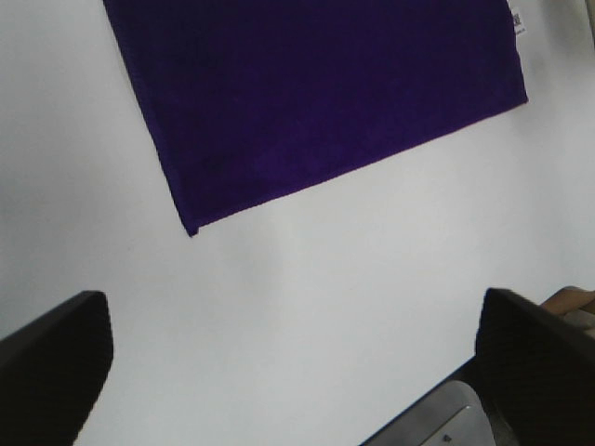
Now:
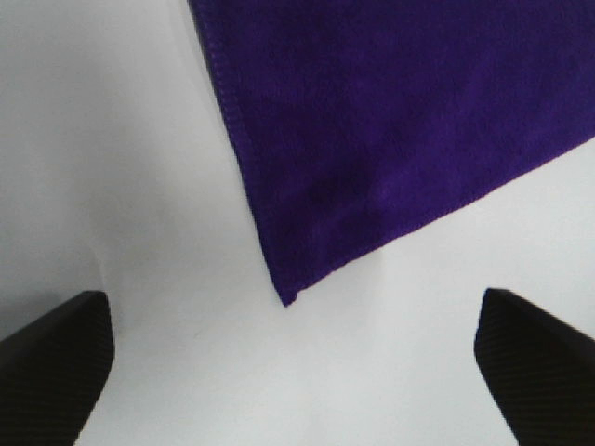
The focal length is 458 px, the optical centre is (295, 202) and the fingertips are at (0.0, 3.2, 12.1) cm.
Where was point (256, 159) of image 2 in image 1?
[166, 141]
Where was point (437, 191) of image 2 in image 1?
[299, 169]
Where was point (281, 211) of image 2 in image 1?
[184, 174]
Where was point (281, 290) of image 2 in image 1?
[187, 226]
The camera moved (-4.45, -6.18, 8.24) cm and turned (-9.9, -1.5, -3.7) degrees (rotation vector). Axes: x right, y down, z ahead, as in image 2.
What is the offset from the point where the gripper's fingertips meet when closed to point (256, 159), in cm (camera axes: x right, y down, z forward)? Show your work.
In image 1: (166, 141)
Lens distortion: small
Corrected for the turn = (166, 141) rotated by (9.9, 1.5, 3.7) degrees = (181, 50)
Shift in y = 50 - 159 = -109 px
Pixels from centre = 50 - 202 = -152 px
Depth = (focal length · move down - pixels from centre · move ahead) / shift = (458 · (-6.18) - (-152) · 8.24) / (-109) = (-2830.44 - (-1252.48)) / (-109) = -1577.96 / (-109) = 14.5 cm
Right of the camera = (x - centre x) · depth / focal length = (256 - 295) · 14.5 / 458 = -1.2 cm
Down from the camera = (y - centre y) · depth / focal length = (159 - 202) · 14.5 / 458 = -1.4 cm
From the fingertips = (right, down, depth) - fingertips = (-1.2, -1.4, 14.5) - (0.0, 3.2, 12.1) = (-1.2, -4.6, 2.4) cm
Would closing now pinch that exact spot? no
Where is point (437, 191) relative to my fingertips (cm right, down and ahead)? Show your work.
In image 1: (299, 169)
Lens distortion: small
Corrected for the turn = (299, 169) rotated by (9.9, 1.5, 3.7) degrees = (316, 88)
Shift in x = 316 - 437 = -121 px
Pixels from centre = 316 - 295 = 21 px
Depth = (focal length · move right - pixels from centre · move ahead) / shift = (458 · (-4.45) - 21 · 8.24) / (-121) = (-2038.1 - 173.04) / (-121) = -2211.14 / (-121) = 18.3 cm
Right of the camera = (x - centre x) · depth / focal length = (437 - 295) · 18.3 / 458 = 5.7 cm
Down from the camera = (y - centre y) · depth / focal length = (191 - 202) · 18.3 / 458 = -0.4 cm
From the fingertips = (right, down, depth) - fingertips = (5.7, -0.4, 18.3) - (0.0, 3.2, 12.1) = (5.7, -3.6, 6.2) cm
Would closing now pinch that exact spot? no
